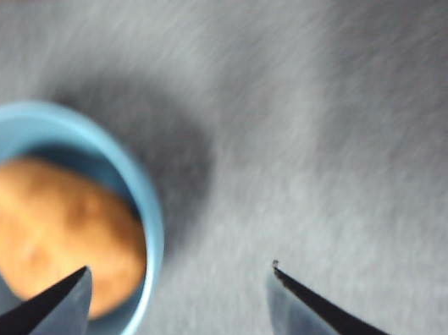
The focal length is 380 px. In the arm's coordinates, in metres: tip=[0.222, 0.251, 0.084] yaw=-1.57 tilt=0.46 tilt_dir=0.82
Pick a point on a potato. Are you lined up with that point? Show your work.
Potato: at (47, 222)
Going straight down, the gripper lands at: (231, 241)
Offset right in the image ≈ -0.071 m
Offset up in the image ≈ 0.014 m
Image right, in the arm's axes = (cos(yaw), sin(yaw)) = (cos(-1.57), sin(-1.57)) = (0.001, -1.000)
Image up, in the arm's axes = (-sin(yaw), cos(yaw)) = (1.000, 0.001)
Move = offset right × image right + offset up × image up = -0.071 × (0.001, -1.000) + 0.014 × (1.000, 0.001) = (0.014, 0.071) m
Target = tip + move = (0.222, 0.251) + (0.014, 0.071) = (0.236, 0.322) m
Distance to move = √(0.014² + 0.071²) = 0.072 m
Lined up (within 0.02 m)? 0.072 ≥ 0.02, so no
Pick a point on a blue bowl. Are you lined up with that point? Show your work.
Blue bowl: at (38, 129)
Going straight down, the gripper lands at: (231, 241)
Offset right in the image ≈ -0.084 m
Offset up in the image ≈ 0.057 m
Image right, in the arm's axes = (cos(yaw), sin(yaw)) = (cos(-1.57), sin(-1.57)) = (0.001, -1.000)
Image up, in the arm's axes = (-sin(yaw), cos(yaw)) = (1.000, 0.001)
Move = offset right × image right + offset up × image up = -0.084 × (0.001, -1.000) + 0.057 × (1.000, 0.001) = (0.057, 0.084) m
Target = tip + move = (0.222, 0.251) + (0.057, 0.084) = (0.279, 0.335) m
Distance to move = √(0.057² + 0.084²) = 0.102 m
Lined up (within 0.02 m)? 0.102 ≥ 0.02, so no
